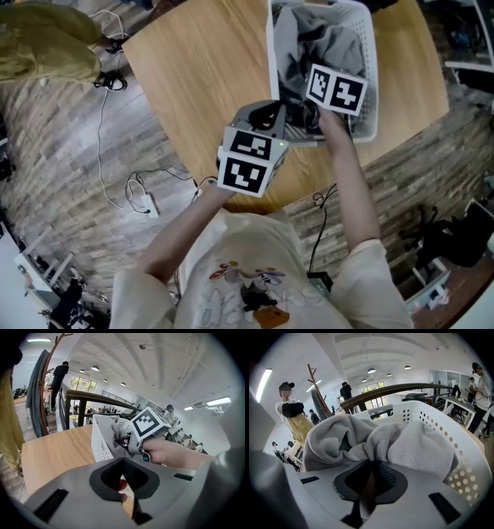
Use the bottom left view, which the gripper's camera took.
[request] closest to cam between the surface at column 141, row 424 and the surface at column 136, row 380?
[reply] The surface at column 141, row 424
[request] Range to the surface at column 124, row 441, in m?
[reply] 0.19 m
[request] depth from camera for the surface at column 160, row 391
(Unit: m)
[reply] 4.09 m
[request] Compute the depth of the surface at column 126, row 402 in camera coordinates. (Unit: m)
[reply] 5.92 m
